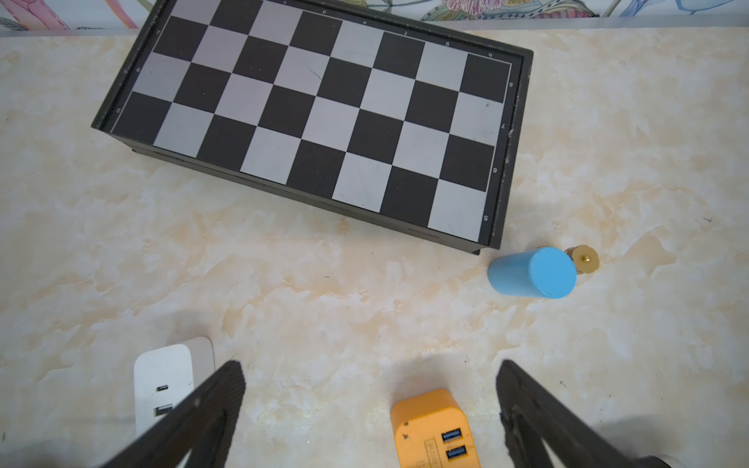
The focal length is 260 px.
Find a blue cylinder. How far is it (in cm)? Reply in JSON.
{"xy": [530, 273], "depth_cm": 15.9}
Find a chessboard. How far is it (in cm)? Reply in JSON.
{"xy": [315, 109], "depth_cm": 20.4}
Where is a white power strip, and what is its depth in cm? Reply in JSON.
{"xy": [162, 380], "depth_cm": 17.8}
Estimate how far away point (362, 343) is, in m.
0.21
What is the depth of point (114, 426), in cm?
19.4
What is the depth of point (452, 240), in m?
0.20
